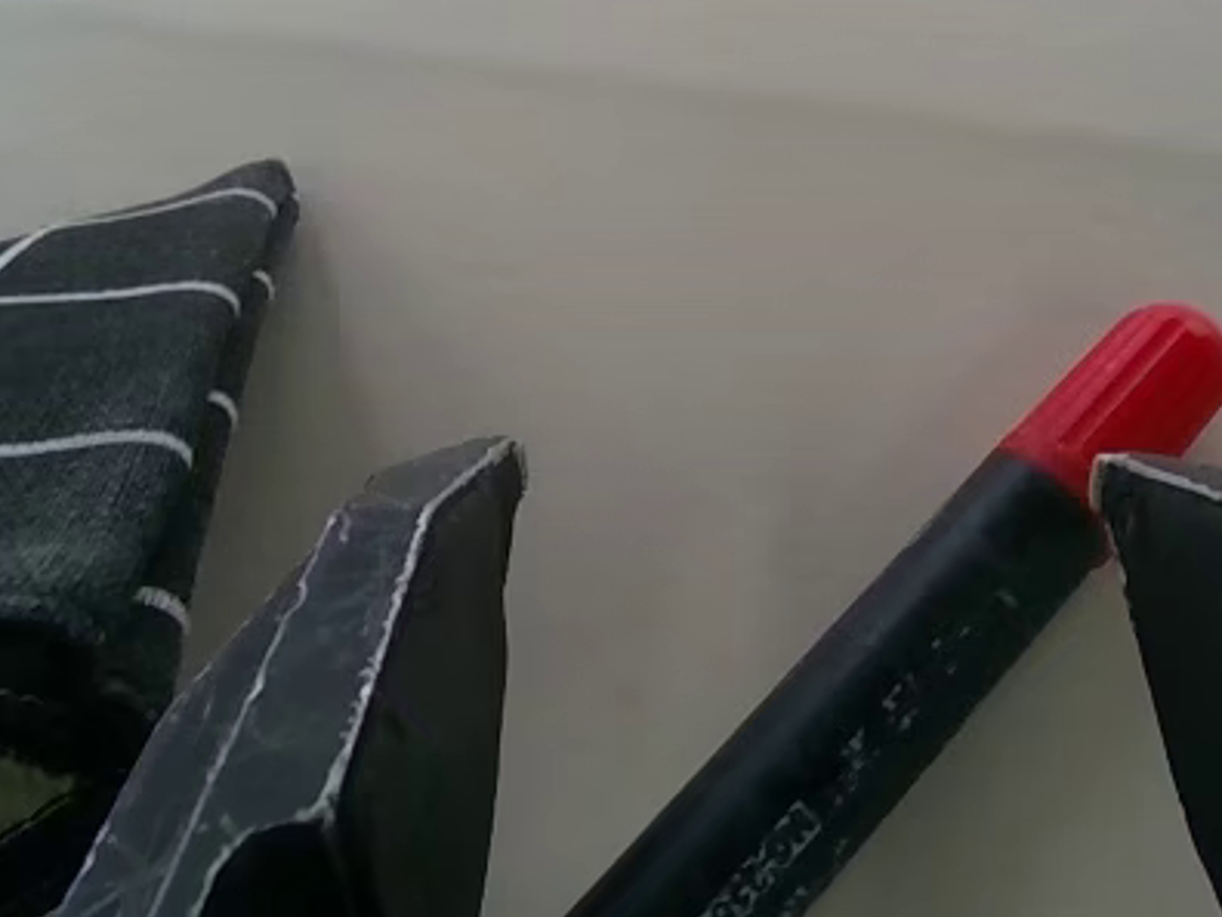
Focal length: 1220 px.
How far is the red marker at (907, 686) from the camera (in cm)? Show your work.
Physical span ≈ 1.6 cm
Edge pixels: (837, 622), (956, 731)
Apparent span = √((956 - 837)² + (731 - 622)²) = 161 px
Distance = focal length · physical span / apparent span = 1220 · 1.6 / 161 = 12.1 cm
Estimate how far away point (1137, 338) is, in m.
0.137
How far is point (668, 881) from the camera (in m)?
0.118
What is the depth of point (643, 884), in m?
0.119
